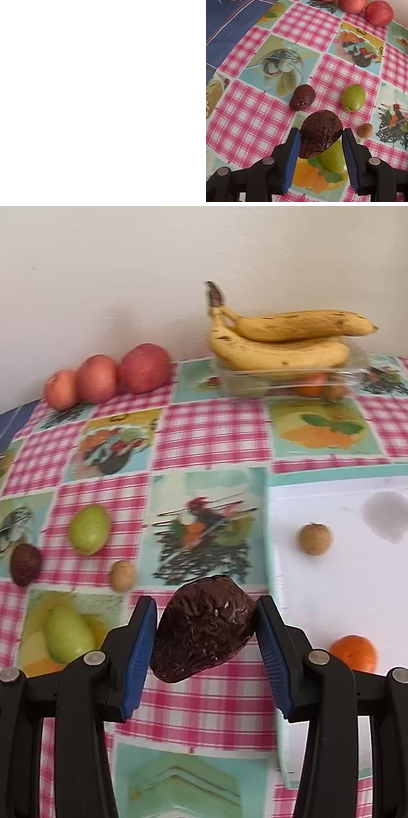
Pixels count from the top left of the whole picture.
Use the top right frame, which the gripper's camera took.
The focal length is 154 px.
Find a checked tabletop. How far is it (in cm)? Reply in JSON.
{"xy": [256, 115], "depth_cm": 22.4}
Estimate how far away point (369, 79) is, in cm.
28.7
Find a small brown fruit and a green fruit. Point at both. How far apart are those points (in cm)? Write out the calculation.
Small brown fruit: at (365, 130), depth ≈ 22.8 cm
Green fruit: at (353, 97), depth ≈ 23.2 cm
Gap in the image plane ≈ 5.6 cm
Depth gap = 23.2 − 22.8 = 0.4 cm
Straight-line distance = √(gap in the image plane² + depth gap²) = √(5.6² + 0.4²) = 5.6 cm
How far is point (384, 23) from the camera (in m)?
0.345
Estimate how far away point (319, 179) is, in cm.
20.3
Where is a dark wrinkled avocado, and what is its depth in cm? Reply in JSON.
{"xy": [320, 133], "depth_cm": 12.0}
